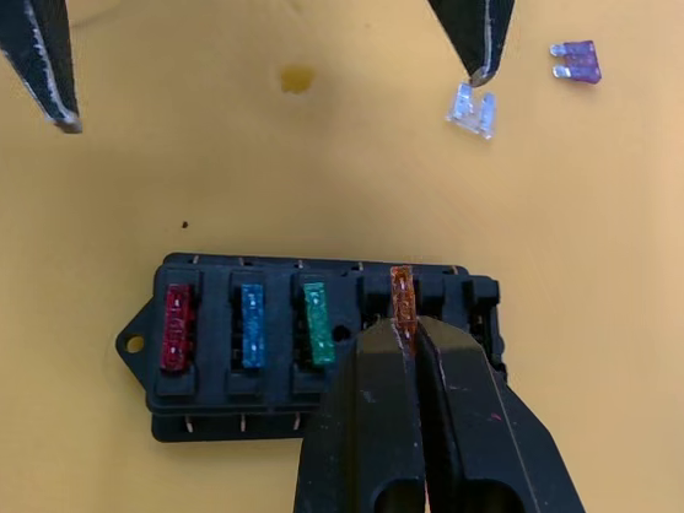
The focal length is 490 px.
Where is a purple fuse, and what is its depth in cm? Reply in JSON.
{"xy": [577, 60], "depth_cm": 19.5}
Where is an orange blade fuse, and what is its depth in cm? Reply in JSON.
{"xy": [402, 291], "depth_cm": 10.6}
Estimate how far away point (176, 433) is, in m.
0.12
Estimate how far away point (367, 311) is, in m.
0.13
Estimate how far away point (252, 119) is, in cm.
15.5
